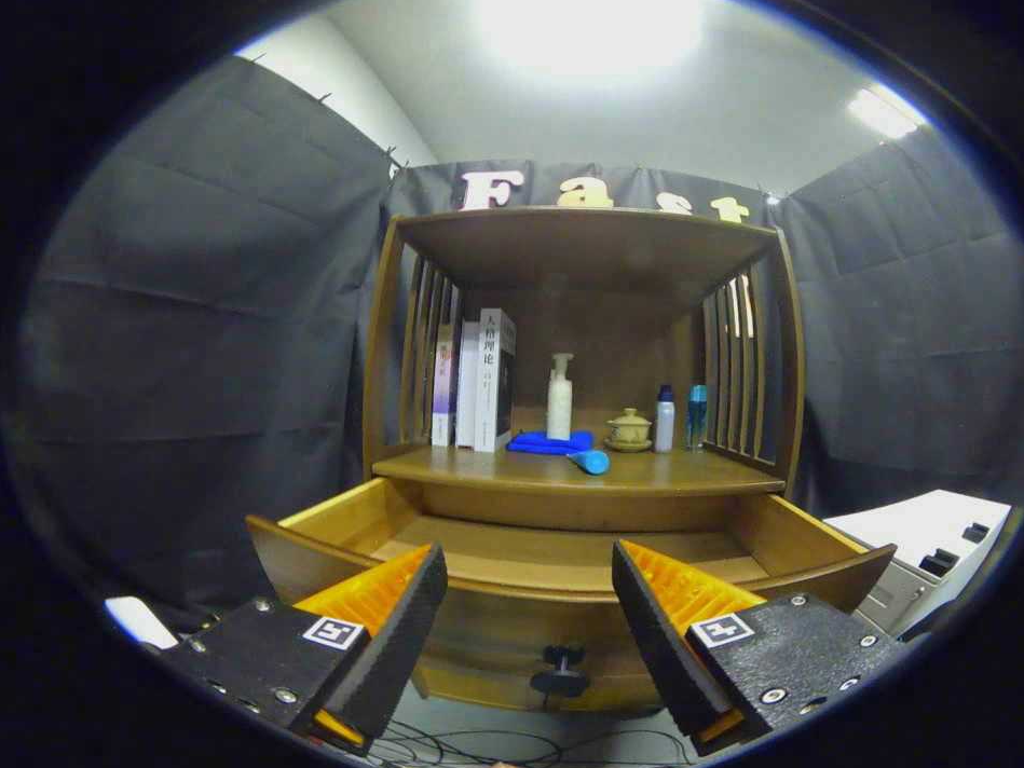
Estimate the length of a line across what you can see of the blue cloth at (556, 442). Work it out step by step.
True size: about 14.1 cm
Opposite edges: (509, 444), (592, 442)
Apparent size = sqrt((592 - 509)^2 + (444 - 442)^2) = 83 px
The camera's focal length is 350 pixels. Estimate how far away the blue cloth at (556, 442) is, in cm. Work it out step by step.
Depth = focal length * true size / apparent size = 350 * 14.1 / 83 = 59.5 cm
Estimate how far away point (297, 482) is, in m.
0.858
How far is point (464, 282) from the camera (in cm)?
68.7
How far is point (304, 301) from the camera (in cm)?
89.6
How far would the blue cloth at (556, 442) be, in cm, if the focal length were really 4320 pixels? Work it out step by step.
Depth = focal length * true size / apparent size = 4320 * 14.1 / 83 = 733.9 cm
